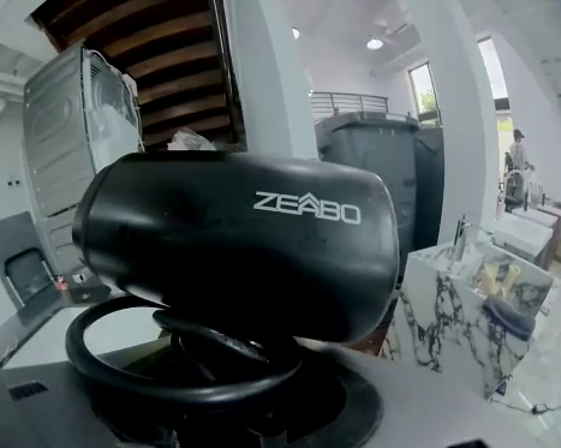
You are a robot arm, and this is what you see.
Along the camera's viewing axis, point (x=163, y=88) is one hundred thirty-five centimetres out.
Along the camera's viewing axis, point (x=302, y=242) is seven centimetres out.
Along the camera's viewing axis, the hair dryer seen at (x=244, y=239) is six centimetres out.
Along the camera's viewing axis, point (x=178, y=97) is one hundred fifty-three centimetres out.
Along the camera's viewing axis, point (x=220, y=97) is one hundred sixty-nine centimetres out.
